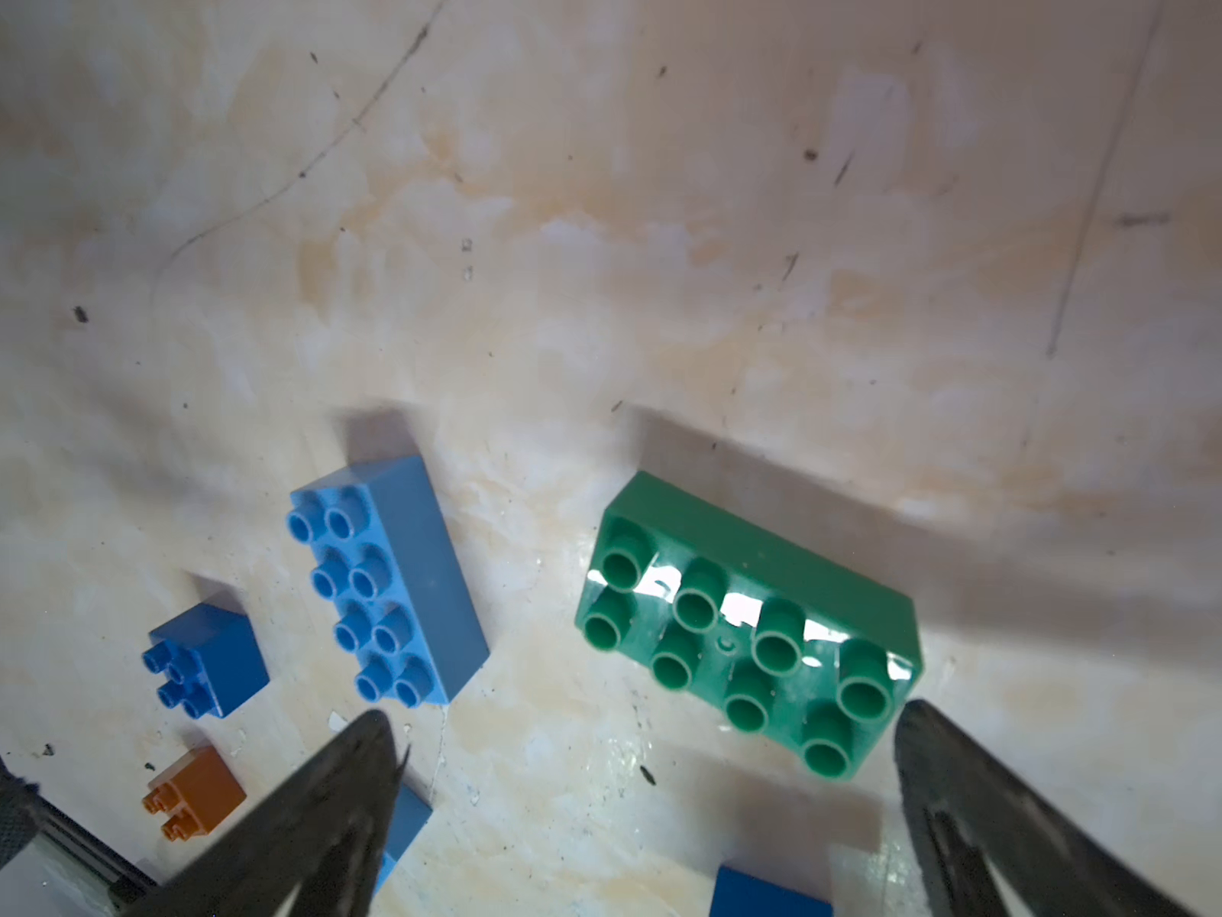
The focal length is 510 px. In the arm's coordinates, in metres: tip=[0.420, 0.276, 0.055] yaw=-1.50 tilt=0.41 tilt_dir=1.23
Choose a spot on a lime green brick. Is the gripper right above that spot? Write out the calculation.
Lime green brick: at (759, 628)
Spot straight below the gripper: (669, 687)
Error right in the image ≈ 0.017 m
Error up in the image ≈ 0.017 m
Image right, in the arm's axes = (cos(yaw), sin(yaw)) = (cos(-1.50), sin(-1.50)) = (0.071, -0.997)
Image up, in the arm's axes = (-sin(yaw), cos(yaw)) = (0.997, 0.071)
Move = error right × image right + error up × image up = 0.017 × (0.071, -0.997) + 0.017 × (0.997, 0.071) = (0.018, -0.016) m
Goal = tip + move = (0.420, 0.276) + (0.018, -0.016) = (0.438, 0.260) m
Distance to move = √(0.018² + (-0.016)²) = 0.024 m
Lined up (within 0.02 m)? 0.024 ≥ 0.02, so no
